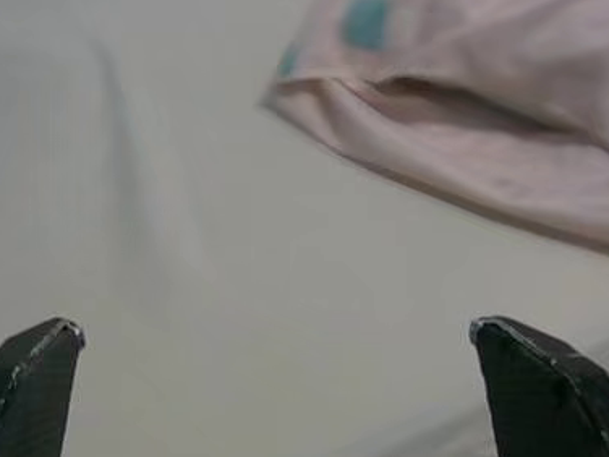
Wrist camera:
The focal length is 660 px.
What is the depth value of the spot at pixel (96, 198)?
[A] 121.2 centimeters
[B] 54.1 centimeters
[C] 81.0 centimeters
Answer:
B
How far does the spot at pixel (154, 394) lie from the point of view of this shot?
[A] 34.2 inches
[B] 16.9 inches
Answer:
B
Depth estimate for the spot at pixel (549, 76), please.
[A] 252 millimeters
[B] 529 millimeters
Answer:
B
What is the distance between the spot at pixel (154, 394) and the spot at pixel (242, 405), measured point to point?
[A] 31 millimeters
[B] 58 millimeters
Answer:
B
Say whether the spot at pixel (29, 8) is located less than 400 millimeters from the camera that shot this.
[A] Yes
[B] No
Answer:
B
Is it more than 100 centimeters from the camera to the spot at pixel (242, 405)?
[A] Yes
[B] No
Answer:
B
